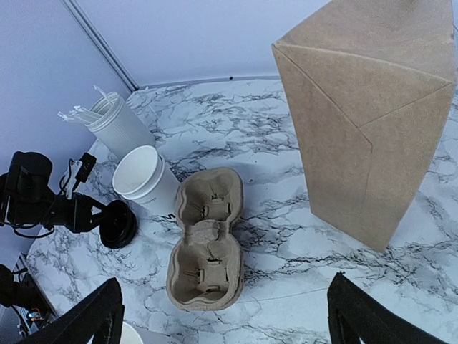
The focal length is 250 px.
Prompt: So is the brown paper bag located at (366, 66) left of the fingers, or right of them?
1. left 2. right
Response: 2. right

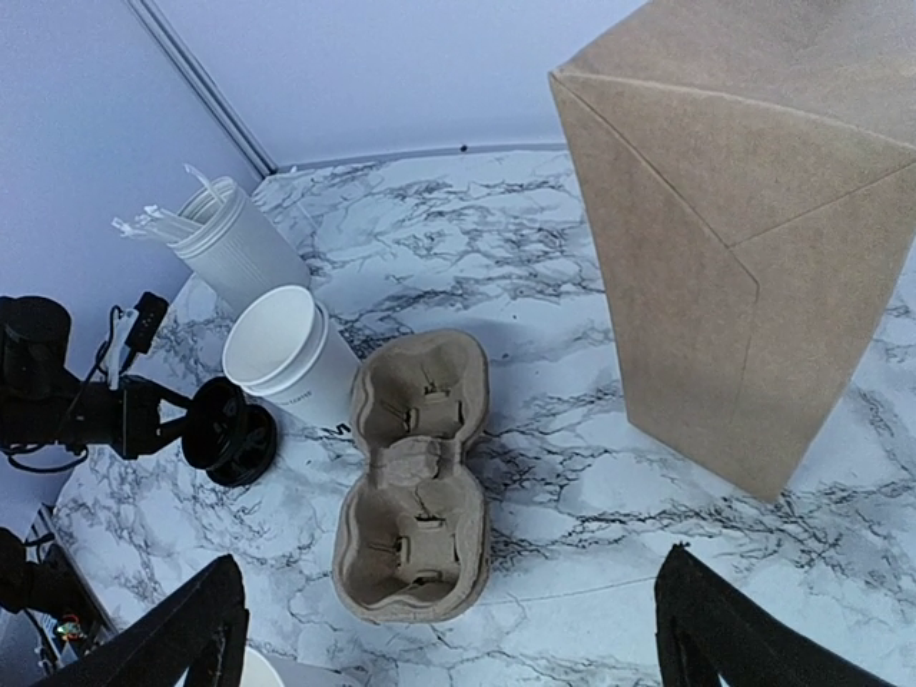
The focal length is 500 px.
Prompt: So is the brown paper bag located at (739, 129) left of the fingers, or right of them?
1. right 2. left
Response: 1. right

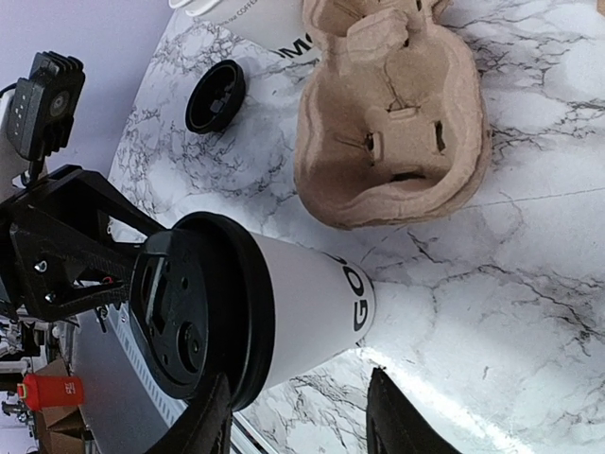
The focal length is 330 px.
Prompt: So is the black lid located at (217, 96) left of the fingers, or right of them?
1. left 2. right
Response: 1. left

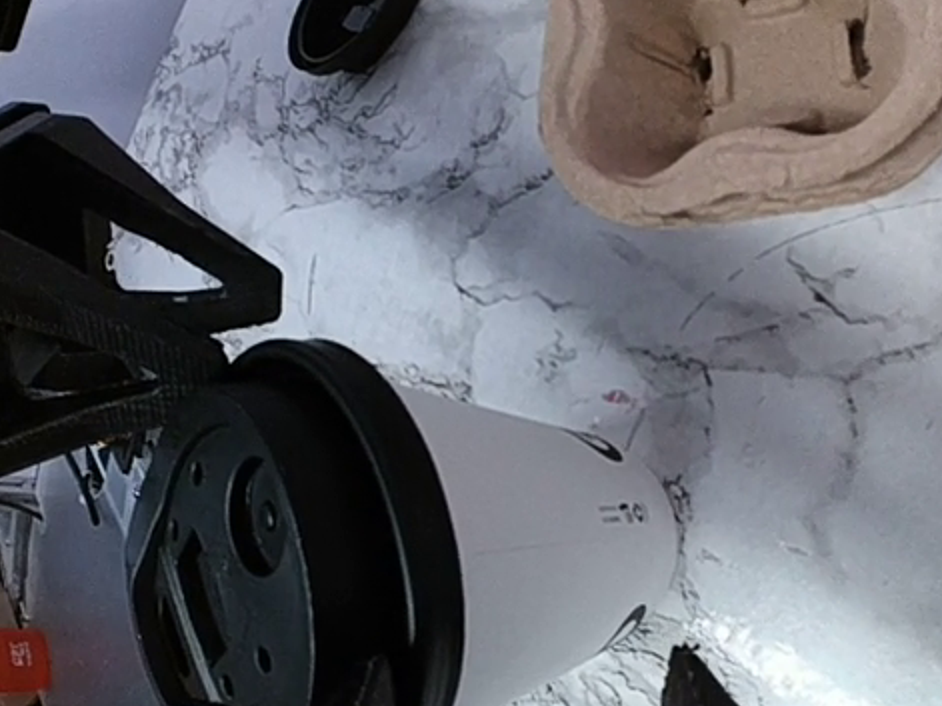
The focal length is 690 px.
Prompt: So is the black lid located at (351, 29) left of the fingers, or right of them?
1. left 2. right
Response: 1. left

